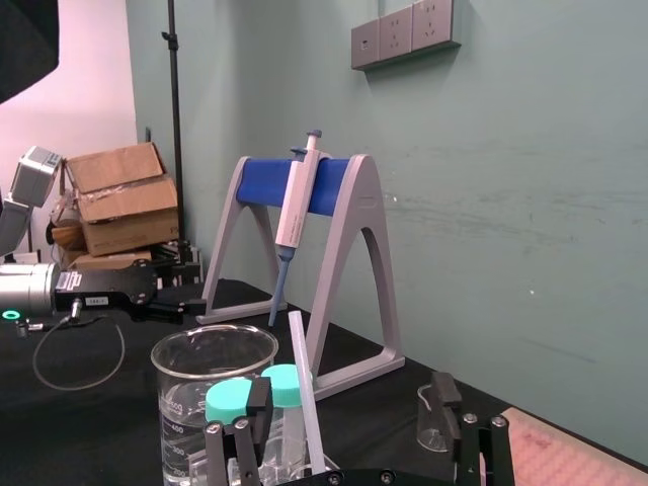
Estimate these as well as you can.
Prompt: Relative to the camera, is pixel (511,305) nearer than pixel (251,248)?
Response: Yes

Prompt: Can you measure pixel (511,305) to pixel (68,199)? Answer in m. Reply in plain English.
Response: 1.74 m or so.

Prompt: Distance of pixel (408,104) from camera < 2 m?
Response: Yes

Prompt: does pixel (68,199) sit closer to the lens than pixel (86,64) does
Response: Yes

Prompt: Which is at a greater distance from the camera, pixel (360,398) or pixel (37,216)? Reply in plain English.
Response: The farther one is pixel (37,216).

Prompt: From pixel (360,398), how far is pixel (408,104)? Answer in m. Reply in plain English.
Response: approx 0.61 m

